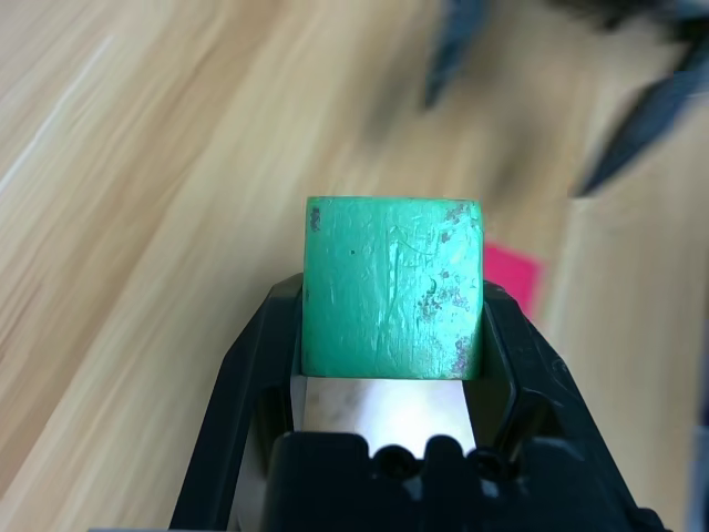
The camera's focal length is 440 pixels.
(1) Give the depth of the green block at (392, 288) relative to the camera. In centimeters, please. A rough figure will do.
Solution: 9
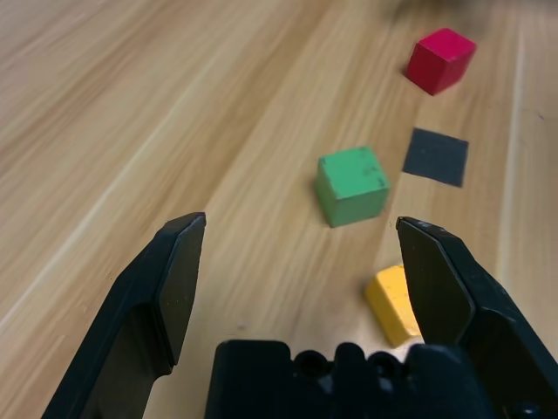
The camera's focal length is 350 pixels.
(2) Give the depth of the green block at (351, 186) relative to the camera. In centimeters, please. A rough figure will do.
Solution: 23
